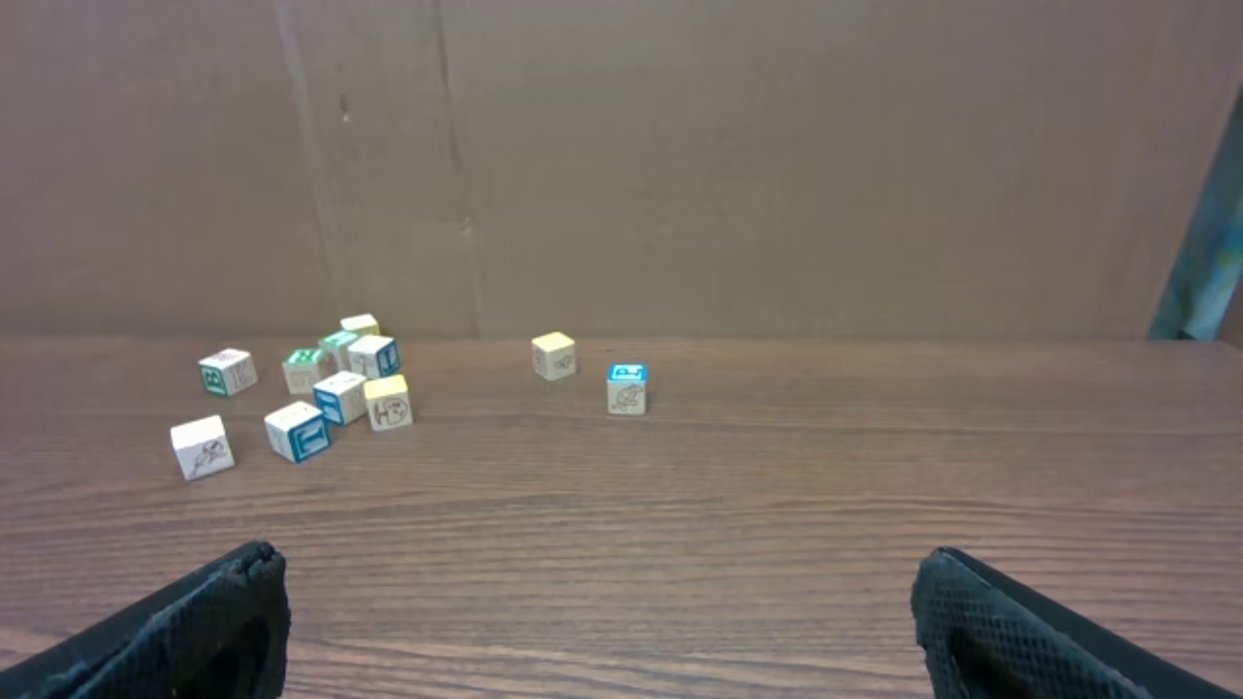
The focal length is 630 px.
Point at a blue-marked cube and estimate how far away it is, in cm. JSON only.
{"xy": [338, 391], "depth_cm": 48.1}
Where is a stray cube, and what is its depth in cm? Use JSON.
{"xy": [296, 426], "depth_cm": 43.9}
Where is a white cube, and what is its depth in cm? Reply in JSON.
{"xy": [201, 445], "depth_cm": 42.2}
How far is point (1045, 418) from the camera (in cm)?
47.9
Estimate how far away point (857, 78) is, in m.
0.53
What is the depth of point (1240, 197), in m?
0.56
